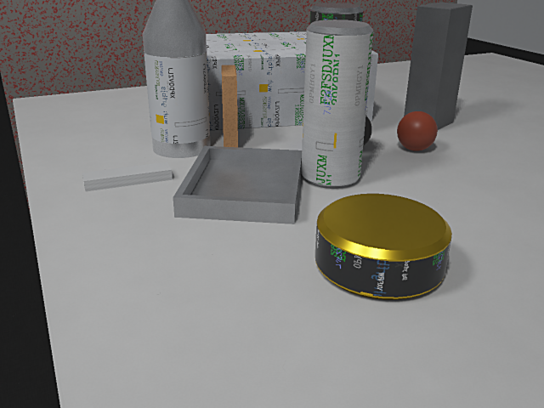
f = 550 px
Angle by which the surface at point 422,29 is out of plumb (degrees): 0
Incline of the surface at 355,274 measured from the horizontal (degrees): 90
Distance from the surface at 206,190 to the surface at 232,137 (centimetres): 11
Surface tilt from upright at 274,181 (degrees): 90
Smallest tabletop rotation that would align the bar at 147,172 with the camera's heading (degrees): 69
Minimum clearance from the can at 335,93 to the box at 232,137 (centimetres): 8
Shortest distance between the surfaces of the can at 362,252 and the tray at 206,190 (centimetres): 4
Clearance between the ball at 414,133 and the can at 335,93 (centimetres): 7
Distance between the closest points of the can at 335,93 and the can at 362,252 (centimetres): 8
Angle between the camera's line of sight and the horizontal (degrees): 26
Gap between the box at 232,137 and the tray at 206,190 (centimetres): 3
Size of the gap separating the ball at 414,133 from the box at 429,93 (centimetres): 4
